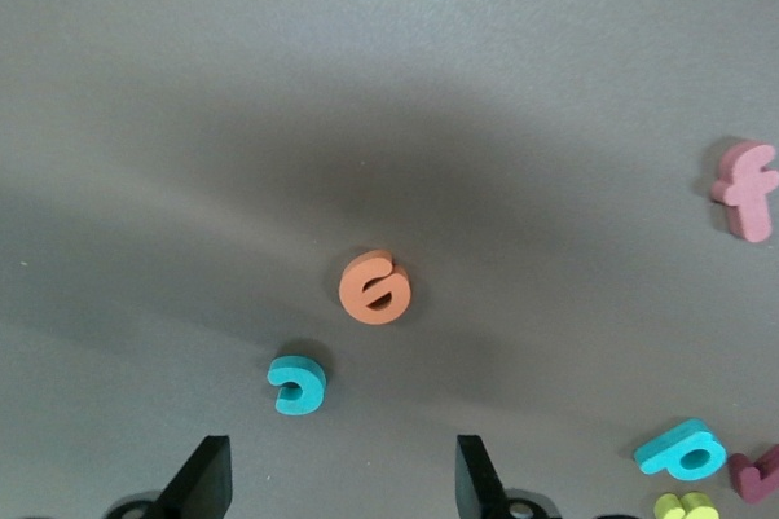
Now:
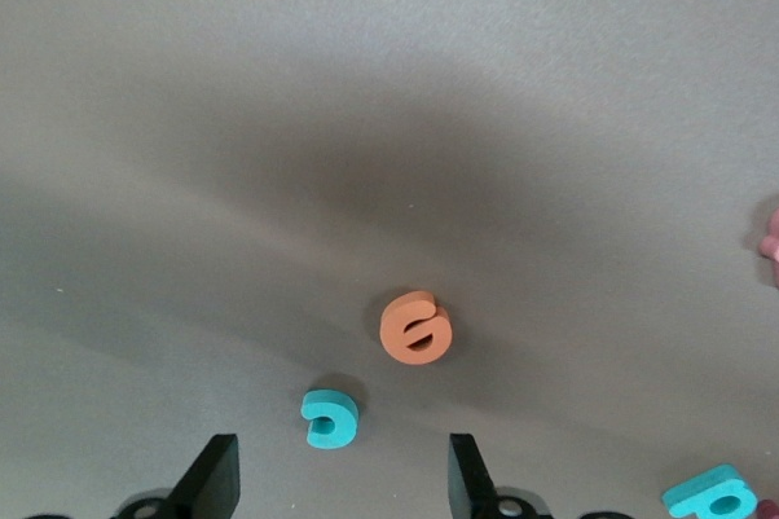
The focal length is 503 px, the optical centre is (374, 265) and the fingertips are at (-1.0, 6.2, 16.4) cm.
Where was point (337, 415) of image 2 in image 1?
[303, 380]
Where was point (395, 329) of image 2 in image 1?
[354, 288]
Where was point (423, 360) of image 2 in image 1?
[384, 320]
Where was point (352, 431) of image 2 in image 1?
[320, 396]
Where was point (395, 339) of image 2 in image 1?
[354, 299]
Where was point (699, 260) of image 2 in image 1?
[652, 209]
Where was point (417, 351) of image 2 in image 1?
[377, 310]
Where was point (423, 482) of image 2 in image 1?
[396, 449]
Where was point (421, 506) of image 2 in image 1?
[395, 474]
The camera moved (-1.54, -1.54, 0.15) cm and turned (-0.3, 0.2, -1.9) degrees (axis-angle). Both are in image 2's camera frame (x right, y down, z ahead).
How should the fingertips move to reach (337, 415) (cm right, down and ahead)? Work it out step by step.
Match in image 1: (303, 380)
Lens distortion: small
Without the rotation = (303, 380) rotated by (0.3, -0.2, 1.9) degrees = (298, 375)
Parallax in y = 375 - 415 = -40 px
Pixels from centre = 375 - 265 = 110 px
Depth = (focal length · move down - pixels from centre · move ahead) / parallax = (503 · (-1.54) - 110 · 0.15) / (-40) = (-774.62 - 16.5) / (-40) = -791.12 / (-40) = 19.8 cm
Right of the camera = (x - centre x) · depth / focal length = (337 - 374) · 19.8 / 503 = -1.5 cm
Down from the camera = (y - centre y) · depth / focal length = (415 - 265) · 19.8 / 503 = 5.9 cm
From the fingertips = (right, down, depth) - fingertips = (-1.5, 5.9, 19.8) - (-1.0, 6.2, 16.4) = (-0.5, -0.3, 3.4) cm
Between the fingers? no
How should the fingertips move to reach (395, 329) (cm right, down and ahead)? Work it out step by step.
Match in image 1: (354, 288)
Lens distortion: small
Without the rotation = (354, 288) rotated by (0.3, -0.2, 1.9) degrees = (352, 285)
Parallax in y = 285 - 329 = -44 px
Pixels from centre = 285 - 265 = 20 px
Depth = (focal length · move down - pixels from centre · move ahead) / parallax = (503 · (-1.54) - 20 · 0.15) / (-44) = (-774.62 - 3) / (-44) = -777.62 / (-44) = 17.7 cm
Right of the camera = (x - centre x) · depth / focal length = (395 - 374) · 17.7 / 503 = 0.7 cm
Down from the camera = (y - centre y) · depth / focal length = (329 - 265) · 17.7 / 503 = 2.3 cm
From the fingertips = (right, down, depth) - fingertips = (0.7, 2.3, 17.7) - (-1.0, 6.2, 16.4) = (1.7, -3.9, 1.3) cm
Between the fingers? no
